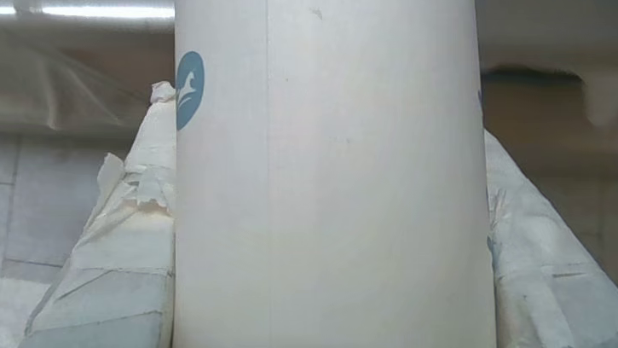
### Give me the depth of the spot at 147,48. Roughly is fine. Tell me briefly.
Somewhere near 14 inches.

### Give me the depth of the spot at 35,286. Roughly is fine. Tell me briefly.
Somewhere near 50 inches.

### Give me the depth of the spot at 579,144. Roughly is fine. Tell me briefly.
Somewhere near 30 inches.

